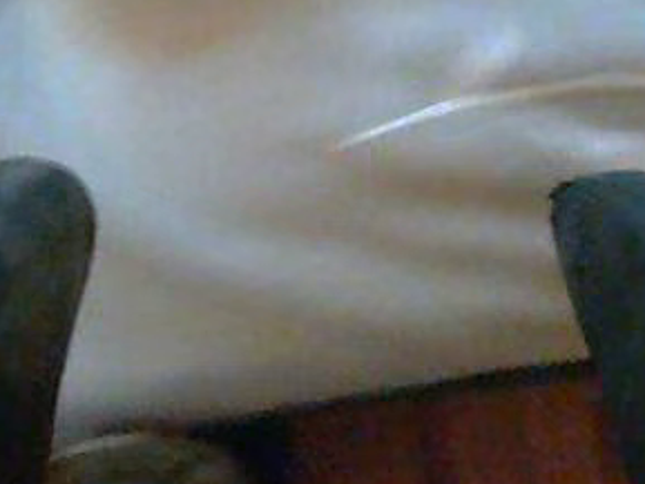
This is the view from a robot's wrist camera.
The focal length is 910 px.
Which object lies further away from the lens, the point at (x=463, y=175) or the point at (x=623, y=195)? the point at (x=463, y=175)
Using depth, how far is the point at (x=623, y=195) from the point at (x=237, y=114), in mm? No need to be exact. ~172 millimeters
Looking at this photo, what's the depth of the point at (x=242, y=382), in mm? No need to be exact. ~285 millimeters
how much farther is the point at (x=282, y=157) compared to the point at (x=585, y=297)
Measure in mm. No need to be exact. ~158 millimeters
